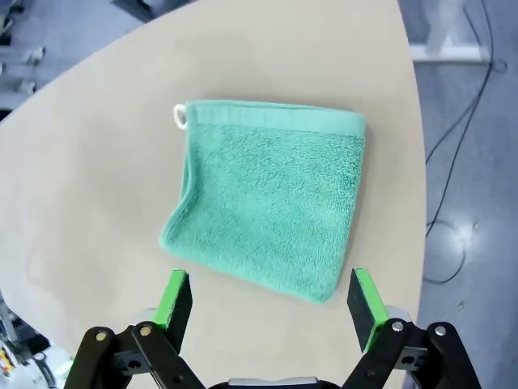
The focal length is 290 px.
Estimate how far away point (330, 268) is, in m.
0.251
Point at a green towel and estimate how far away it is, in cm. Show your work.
Position in the image: (263, 214)
Edges: (246, 279), (281, 105)
Apparent size = sqrt((281 - 246)**2 + (279 - 105)**2) = 177 px
Actual size ~ 16.3 cm
Distance from the camera = focal length * actual size / apparent size = 290 * 16.3 / 177 = 26.7 cm
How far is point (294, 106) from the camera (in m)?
0.249
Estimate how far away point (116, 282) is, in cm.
40.2
